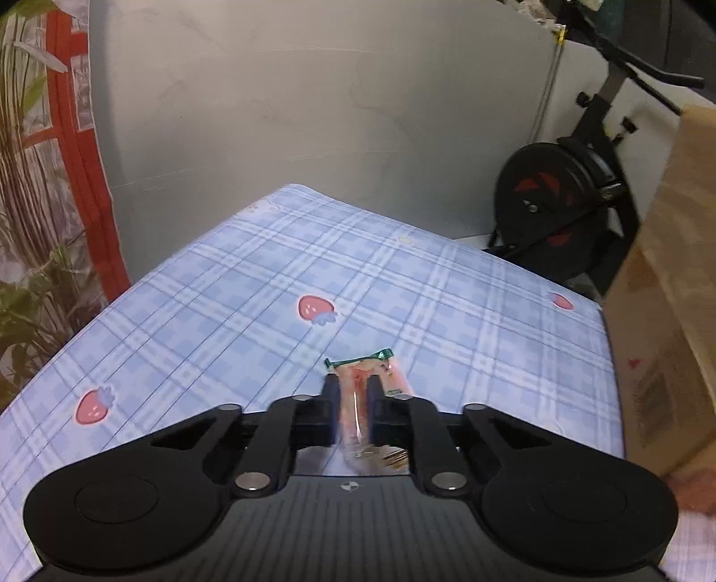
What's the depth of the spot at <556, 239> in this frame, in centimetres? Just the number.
91.6
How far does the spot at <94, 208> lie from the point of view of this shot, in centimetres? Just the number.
43.2
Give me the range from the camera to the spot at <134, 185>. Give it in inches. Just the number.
25.3
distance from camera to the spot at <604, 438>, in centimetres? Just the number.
15.4
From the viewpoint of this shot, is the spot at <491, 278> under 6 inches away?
Nope
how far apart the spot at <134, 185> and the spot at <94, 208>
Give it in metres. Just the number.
0.252
